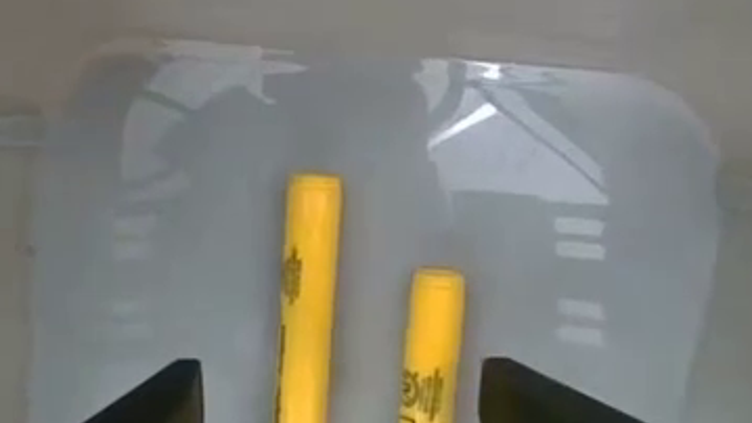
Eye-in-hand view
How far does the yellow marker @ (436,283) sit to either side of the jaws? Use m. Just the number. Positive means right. 0.015
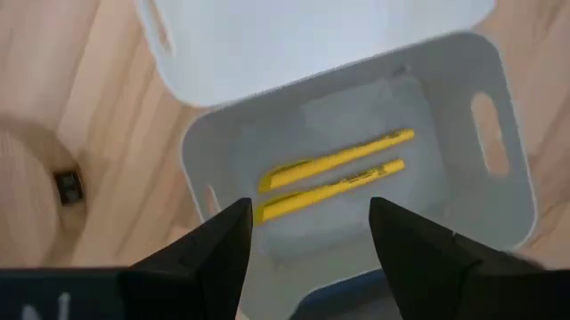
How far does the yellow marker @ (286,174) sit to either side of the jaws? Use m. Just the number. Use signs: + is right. -0.012
